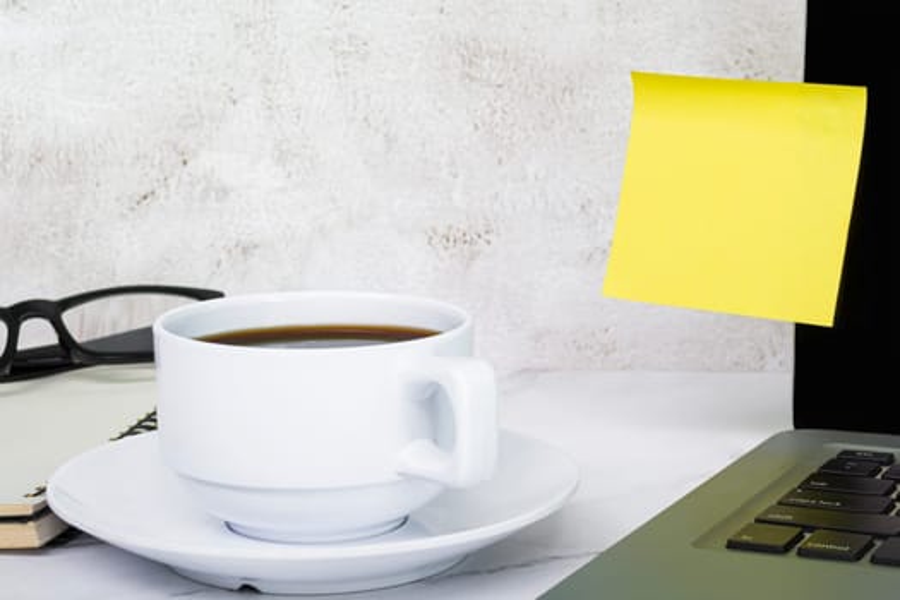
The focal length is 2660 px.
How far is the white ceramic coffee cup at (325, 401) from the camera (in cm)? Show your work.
Opposite edges: (156, 410), (498, 410)
Real span ≈ 9.9 cm
Apparent span = 498 − 156 = 342 px
Distance = focal length × real span / apparent span = 2660 × 9.9 / 342 = 77.0 cm
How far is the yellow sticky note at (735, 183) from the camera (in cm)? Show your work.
Opposite edges: (751, 79), (720, 312)
Real span ≈ 7.8 cm
Apparent span = √((751 − 720)² + (312 − 79)²) = 235 px
Distance = focal length × real span / apparent span = 2660 × 7.8 / 235 = 88.3 cm
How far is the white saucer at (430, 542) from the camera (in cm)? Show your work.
Opposite edges: (46, 492), (574, 492)
Real span ≈ 15.7 cm
Apparent span = 574 − 46 = 528 px
Distance = focal length × real span / apparent span = 2660 × 15.7 / 528 = 79.1 cm
